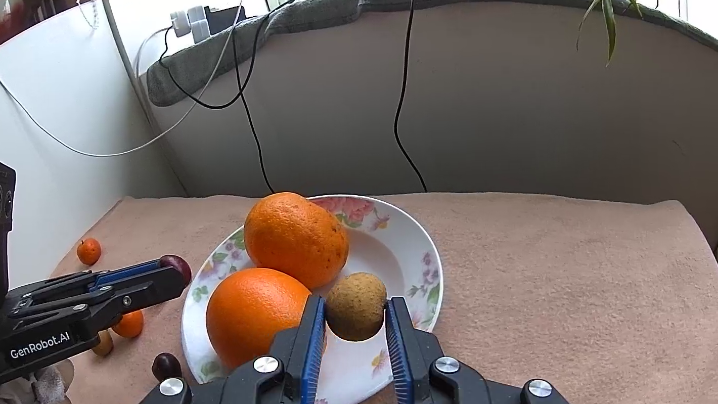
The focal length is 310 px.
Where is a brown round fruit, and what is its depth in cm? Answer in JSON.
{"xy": [356, 306], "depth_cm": 11.2}
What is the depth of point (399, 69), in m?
0.336
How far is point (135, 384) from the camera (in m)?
0.185
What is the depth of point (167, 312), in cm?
23.7
